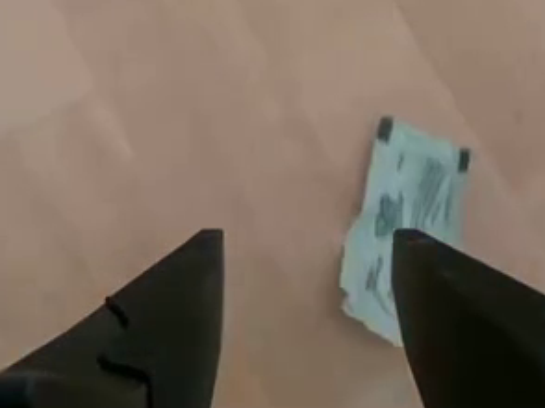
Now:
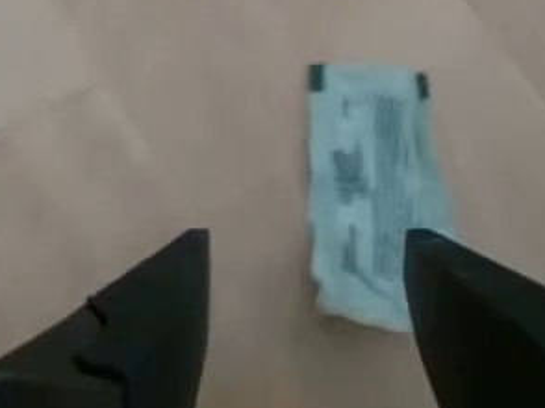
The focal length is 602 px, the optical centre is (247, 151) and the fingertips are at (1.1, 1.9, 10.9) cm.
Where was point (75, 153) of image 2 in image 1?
[76, 156]
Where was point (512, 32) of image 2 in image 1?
[455, 72]
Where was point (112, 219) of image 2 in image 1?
[107, 216]
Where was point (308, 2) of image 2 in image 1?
[283, 37]
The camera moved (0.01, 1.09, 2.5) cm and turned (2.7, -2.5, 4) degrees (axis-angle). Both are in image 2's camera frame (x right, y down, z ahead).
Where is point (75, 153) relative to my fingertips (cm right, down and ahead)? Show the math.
In image 1: (76, 156)
Lens distortion: small
With the camera's turn undone = (76, 156) rotated by (-2.7, 2.5, -4) degrees = (105, 195)
Parallax in y = 195 - 153 = 42 px
Pixels from centre = 195 - 151 = 44 px
Depth = (focal length · move down - pixels from centre · move ahead) / parallax = (602 · 1.09 - 44 · 2.5) / 42 = (656.18 - 110) / 42 = 546.18 / 42 = 13.0 cm
Right of the camera = (x - centre x) · depth / focal length = (75 - 247) · 13.0 / 602 = -3.7 cm
Down from the camera = (y - centre y) · depth / focal length = (153 - 151) · 13.0 / 602 = 0.0 cm
From the fingertips = (right, down, depth) - fingertips = (-3.7, 0.0, 13.0) - (1.1, 1.9, 10.9) = (-4.8, -1.9, 2.1) cm
Between the fingers? no
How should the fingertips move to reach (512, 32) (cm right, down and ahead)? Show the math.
In image 1: (455, 72)
Lens distortion: small
With the camera's turn undone = (455, 72) rotated by (-2.7, 2.5, -4) degrees = (478, 84)
Parallax in y = 84 - 32 = 52 px
Pixels from centre = 84 - 151 = -67 px
Depth = (focal length · move down - pixels from centre · move ahead) / parallax = (602 · 1.09 - (-67) · 2.5) / 52 = (656.18 - (-167.5)) / 52 = 823.68 / 52 = 15.8 cm
Right of the camera = (x - centre x) · depth / focal length = (512 - 247) · 15.8 / 602 = 7.0 cm
Down from the camera = (y - centre y) · depth / focal length = (32 - 151) · 15.8 / 602 = -3.1 cm
From the fingertips = (right, down, depth) - fingertips = (7.0, -3.1, 15.8) - (1.1, 1.9, 10.9) = (5.9, -5.0, 4.9) cm
Between the fingers? no
